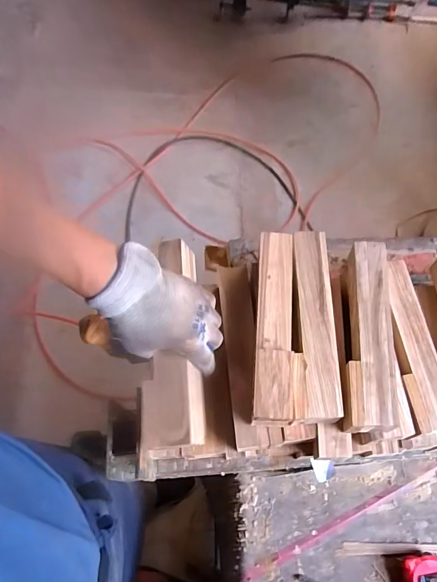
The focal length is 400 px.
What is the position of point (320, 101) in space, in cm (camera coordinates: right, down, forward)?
(47.3, -78.6, 198.4)

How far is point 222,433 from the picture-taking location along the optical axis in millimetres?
516

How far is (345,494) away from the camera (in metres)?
0.544

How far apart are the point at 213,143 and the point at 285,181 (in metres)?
0.349

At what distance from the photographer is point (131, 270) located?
41.5cm

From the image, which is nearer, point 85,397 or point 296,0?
point 85,397

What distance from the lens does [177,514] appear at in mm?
1190

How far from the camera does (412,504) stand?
527 mm

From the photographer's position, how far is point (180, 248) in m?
0.550

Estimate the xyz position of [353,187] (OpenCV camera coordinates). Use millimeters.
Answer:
(596, -413, 1831)

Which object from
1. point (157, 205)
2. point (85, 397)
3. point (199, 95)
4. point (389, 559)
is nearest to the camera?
point (389, 559)

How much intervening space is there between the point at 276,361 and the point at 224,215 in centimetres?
131.3

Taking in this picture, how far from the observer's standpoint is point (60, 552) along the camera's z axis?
0.297m

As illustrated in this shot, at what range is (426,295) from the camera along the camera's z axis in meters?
0.624

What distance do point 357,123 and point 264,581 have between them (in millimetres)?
1901

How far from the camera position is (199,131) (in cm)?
191.9

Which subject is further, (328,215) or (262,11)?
(262,11)

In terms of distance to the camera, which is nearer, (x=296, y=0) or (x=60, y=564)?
(x=60, y=564)

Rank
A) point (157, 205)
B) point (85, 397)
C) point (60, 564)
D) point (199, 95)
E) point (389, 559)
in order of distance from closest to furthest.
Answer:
point (60, 564) < point (389, 559) < point (85, 397) < point (157, 205) < point (199, 95)

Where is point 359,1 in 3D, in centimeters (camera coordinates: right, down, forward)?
(68.2, -127.2, 217.2)

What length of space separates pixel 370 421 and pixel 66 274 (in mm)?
354

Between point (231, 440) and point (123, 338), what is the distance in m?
0.196

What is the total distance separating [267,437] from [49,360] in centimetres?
123.0
